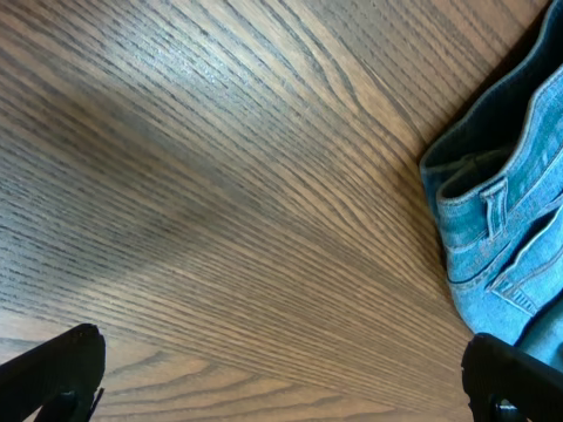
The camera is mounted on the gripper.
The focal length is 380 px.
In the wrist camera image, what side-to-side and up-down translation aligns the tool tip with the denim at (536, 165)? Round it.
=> 14 cm right, 0 cm up.
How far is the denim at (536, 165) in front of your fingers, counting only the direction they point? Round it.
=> 13 cm.
